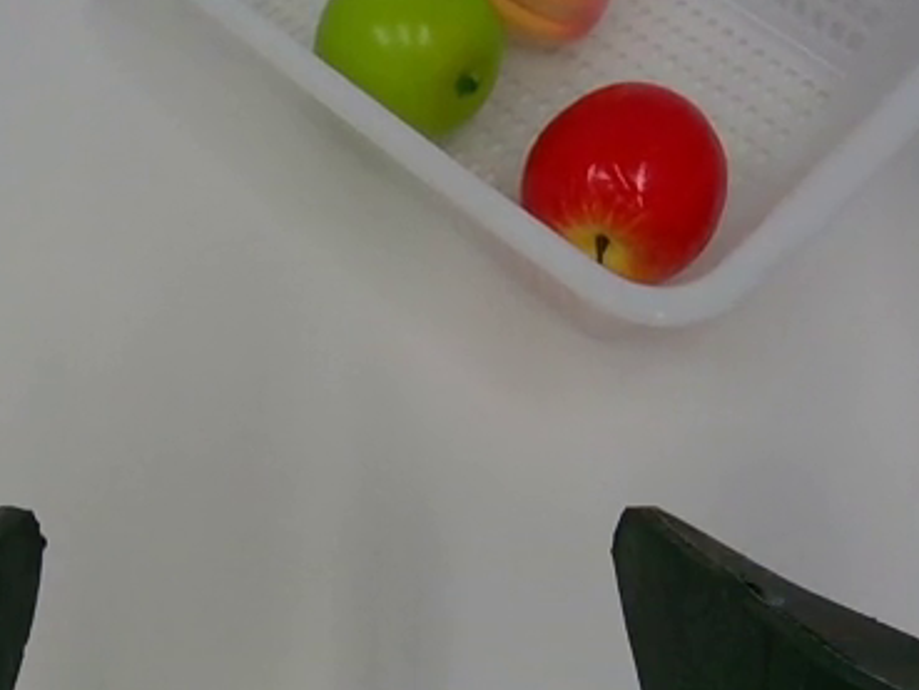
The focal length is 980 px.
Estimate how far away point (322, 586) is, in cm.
39.5
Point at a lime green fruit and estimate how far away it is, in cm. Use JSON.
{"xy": [412, 28], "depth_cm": 40.7}
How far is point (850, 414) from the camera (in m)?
0.41
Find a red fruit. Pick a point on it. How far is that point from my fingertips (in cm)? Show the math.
Where the fingertips would meet: pixel (324, 524), depth ≈ 14.9 cm
Red fruit: pixel (628, 165), depth ≈ 36.8 cm
Forward = object depth - fingertip depth = 36.8 - 14.9 = 21.9 cm
Right of the fingertips ≈ 11.0 cm
Down from the fingertips ≈ -10.6 cm
Distance = sqrt(forward^2 + right^2 + down^2) = sqrt(21.9^2 + 11.0^2 + (-10.6)^2) = 26.7 cm
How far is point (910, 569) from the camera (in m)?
0.38
